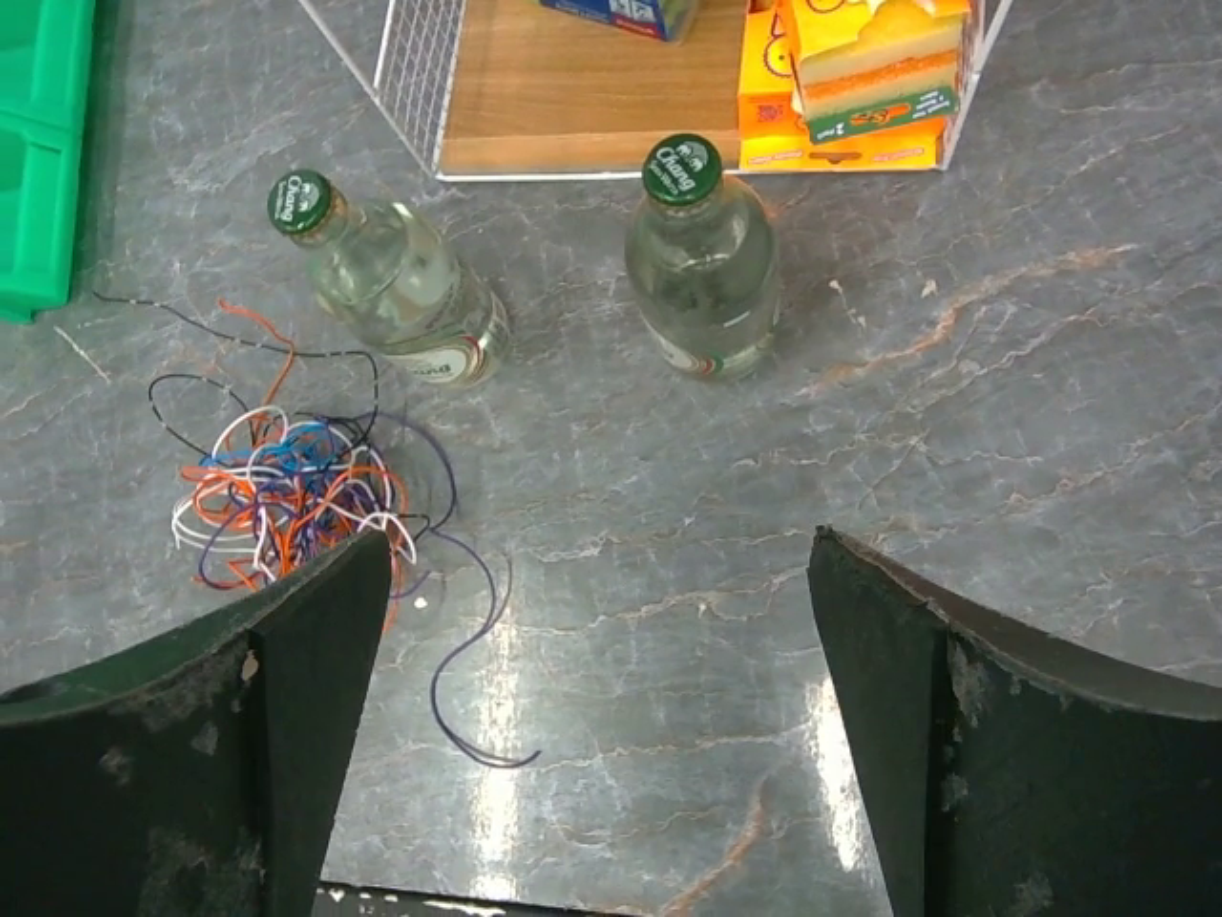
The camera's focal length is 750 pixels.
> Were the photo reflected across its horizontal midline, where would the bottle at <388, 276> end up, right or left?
left
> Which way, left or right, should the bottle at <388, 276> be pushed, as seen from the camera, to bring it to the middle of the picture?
right
